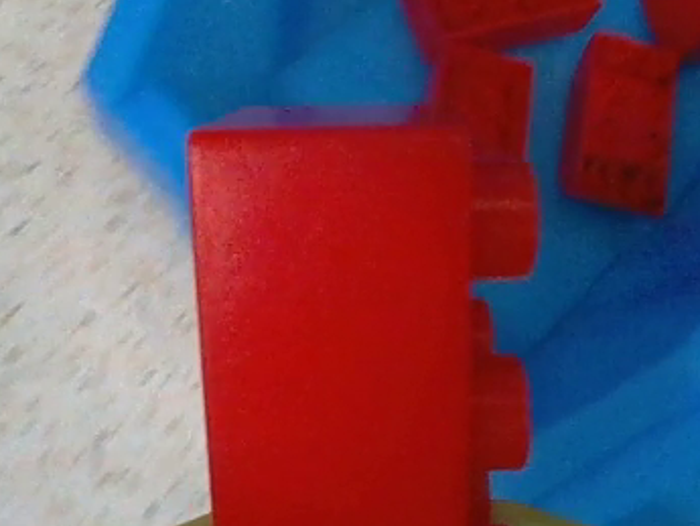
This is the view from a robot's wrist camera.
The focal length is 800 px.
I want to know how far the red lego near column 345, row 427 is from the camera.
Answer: 6.2 centimeters.
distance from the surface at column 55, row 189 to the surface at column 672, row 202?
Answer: 20.8 centimeters.
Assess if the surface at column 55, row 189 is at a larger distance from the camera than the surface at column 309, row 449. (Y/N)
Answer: Y.
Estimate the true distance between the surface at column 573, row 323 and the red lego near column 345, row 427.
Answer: 19.4 centimeters.
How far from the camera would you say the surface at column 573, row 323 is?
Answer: 24.4 centimeters.
